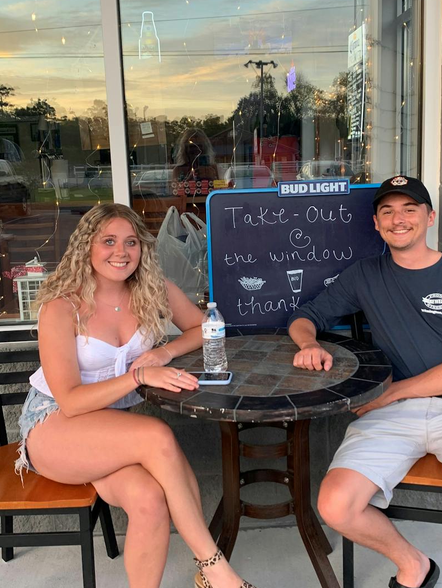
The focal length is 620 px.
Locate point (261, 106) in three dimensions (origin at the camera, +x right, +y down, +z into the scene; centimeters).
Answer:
(25, -117, 384)

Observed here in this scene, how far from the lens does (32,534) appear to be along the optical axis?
6.36 feet

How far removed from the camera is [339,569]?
2.27 meters

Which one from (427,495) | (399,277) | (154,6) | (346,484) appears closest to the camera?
(346,484)

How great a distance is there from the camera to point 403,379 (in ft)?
6.99

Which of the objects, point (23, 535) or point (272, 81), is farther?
point (272, 81)

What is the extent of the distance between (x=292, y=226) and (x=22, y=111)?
2569 millimetres

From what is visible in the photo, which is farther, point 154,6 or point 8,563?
point 154,6

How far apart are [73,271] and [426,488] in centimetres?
129

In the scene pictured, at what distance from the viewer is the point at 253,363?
1968mm

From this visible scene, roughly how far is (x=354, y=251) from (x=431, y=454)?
0.83 m

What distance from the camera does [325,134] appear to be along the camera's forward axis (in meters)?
3.45

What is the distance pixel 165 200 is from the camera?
127 inches

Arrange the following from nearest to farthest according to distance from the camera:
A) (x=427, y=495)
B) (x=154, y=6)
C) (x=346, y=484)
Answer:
(x=346, y=484), (x=427, y=495), (x=154, y=6)

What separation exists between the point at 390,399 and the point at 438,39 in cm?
142

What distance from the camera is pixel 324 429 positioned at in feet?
8.33

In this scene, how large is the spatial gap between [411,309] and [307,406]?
744mm

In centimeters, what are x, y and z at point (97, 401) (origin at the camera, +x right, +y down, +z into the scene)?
(-36, 31, 184)

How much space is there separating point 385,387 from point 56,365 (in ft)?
3.19

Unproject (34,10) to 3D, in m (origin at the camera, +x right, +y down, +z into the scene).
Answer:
(-1.25, -1.91, 4.18)

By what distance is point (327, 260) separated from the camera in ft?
8.15

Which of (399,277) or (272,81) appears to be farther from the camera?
(272,81)

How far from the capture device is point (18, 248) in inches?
151
